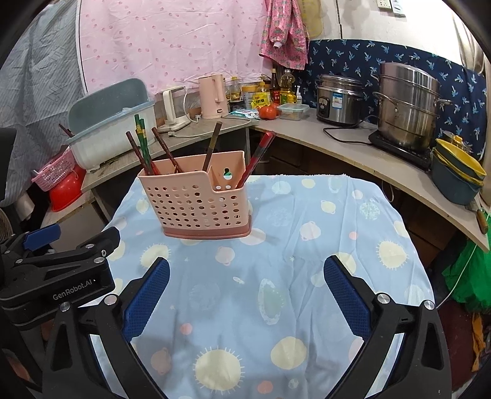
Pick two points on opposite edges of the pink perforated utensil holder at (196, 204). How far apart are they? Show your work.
Physical size ≈ 16.0 cm
Edge pixels: (190, 155), (199, 239)
Size in pixels = √((199 − 190)² + (239 − 155)²) = 84 px
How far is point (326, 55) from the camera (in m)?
0.827
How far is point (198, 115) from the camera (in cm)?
99.0
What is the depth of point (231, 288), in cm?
27.5
